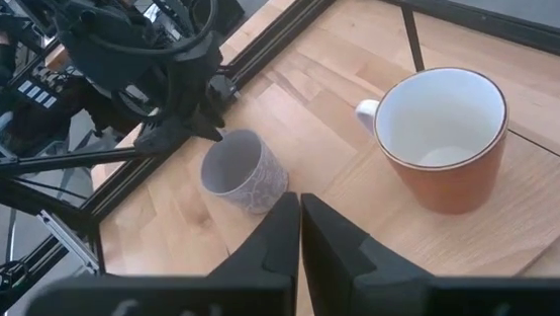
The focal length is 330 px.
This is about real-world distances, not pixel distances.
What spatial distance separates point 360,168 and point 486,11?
11.73 inches

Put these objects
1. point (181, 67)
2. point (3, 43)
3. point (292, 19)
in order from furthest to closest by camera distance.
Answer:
point (3, 43)
point (292, 19)
point (181, 67)

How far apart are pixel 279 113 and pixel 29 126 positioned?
1974 millimetres

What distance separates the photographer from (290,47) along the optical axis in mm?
678

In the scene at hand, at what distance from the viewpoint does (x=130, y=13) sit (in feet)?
1.011

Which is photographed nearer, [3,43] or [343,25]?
[343,25]

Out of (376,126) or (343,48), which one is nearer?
(376,126)

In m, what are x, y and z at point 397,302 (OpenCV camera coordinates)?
(0.015, 0.018, 0.042)

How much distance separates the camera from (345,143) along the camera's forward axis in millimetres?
490

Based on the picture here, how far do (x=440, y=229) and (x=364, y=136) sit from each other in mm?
186

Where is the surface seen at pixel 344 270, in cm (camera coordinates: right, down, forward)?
(1.2, 2.1, 6.1)

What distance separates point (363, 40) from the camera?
57.8 cm

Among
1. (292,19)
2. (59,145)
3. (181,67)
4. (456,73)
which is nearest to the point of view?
(456,73)

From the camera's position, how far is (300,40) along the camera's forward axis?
67.2 cm

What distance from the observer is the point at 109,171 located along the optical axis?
0.750 meters

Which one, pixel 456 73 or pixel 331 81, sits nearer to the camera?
pixel 456 73

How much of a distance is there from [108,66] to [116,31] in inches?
1.28

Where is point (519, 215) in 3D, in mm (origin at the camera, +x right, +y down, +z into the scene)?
(219, 52, 304)

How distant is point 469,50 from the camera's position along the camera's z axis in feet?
1.539

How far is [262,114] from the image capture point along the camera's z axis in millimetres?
615

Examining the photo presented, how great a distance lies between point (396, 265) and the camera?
6.2 centimetres

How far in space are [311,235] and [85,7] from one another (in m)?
0.298

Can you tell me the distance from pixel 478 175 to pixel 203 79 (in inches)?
11.44
